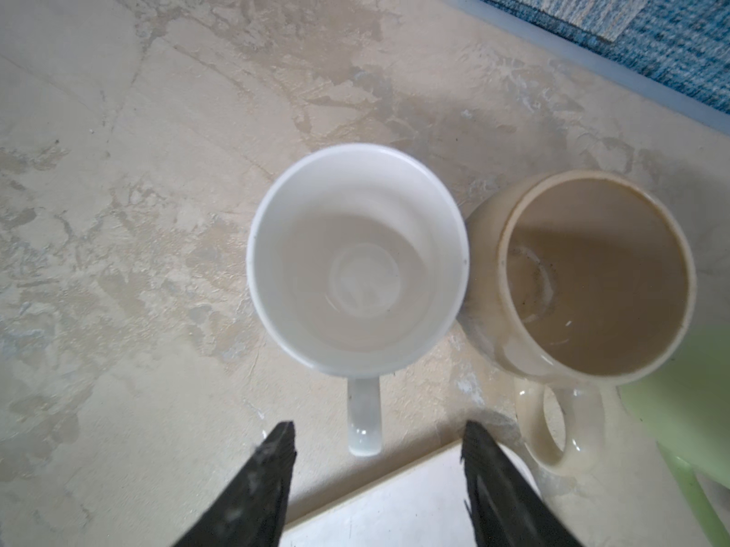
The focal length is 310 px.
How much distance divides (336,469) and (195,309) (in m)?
0.138

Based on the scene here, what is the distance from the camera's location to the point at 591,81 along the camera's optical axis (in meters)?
0.225

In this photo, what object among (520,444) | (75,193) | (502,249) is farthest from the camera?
(75,193)

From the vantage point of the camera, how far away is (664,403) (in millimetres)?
161

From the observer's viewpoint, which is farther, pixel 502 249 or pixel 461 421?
pixel 461 421

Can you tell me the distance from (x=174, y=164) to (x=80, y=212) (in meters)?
0.071

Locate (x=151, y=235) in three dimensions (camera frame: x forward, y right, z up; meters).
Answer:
(0.223, -0.148, 0.025)

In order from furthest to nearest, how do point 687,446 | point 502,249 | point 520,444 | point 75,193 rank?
point 75,193 > point 520,444 > point 687,446 > point 502,249

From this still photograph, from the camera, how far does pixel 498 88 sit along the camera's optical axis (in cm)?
22.7

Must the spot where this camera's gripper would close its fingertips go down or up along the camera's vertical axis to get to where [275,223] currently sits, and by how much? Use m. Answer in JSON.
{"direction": "up", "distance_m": 0.067}

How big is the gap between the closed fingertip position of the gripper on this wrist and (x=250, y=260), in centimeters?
7.3

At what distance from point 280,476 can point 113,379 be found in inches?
7.63

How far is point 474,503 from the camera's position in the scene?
8.5cm

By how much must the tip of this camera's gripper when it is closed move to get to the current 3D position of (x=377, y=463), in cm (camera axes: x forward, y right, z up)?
(10.8, 0.5, -6.7)

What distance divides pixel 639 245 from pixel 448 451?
15.4cm

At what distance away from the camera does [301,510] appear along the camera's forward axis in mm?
201

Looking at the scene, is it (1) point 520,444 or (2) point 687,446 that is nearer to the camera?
(2) point 687,446

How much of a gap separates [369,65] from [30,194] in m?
0.257

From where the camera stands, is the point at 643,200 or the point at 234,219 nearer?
the point at 643,200

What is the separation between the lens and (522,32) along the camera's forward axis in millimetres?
234

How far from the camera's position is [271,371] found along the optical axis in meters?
0.211

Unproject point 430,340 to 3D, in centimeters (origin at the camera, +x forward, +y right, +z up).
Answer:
(11.2, 2.4, -2.3)

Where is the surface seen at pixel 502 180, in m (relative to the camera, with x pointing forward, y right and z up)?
(0.219, 0.101, 0.064)

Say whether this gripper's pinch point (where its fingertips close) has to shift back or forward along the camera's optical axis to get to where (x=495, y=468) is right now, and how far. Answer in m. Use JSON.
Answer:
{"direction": "back", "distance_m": 0.022}

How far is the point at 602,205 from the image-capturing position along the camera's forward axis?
142 mm

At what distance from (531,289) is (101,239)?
0.979 ft

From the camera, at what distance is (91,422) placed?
0.693ft
